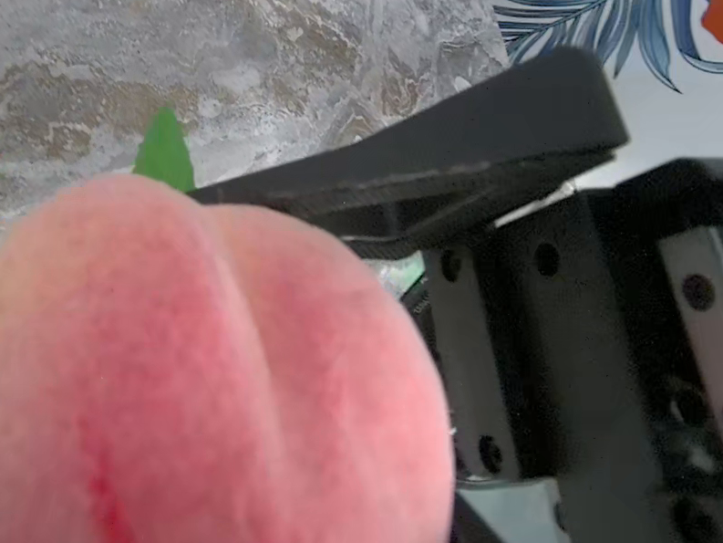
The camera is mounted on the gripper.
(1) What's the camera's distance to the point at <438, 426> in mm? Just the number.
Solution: 97
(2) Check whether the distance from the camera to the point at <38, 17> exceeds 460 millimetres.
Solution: No
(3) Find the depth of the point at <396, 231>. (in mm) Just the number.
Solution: 152
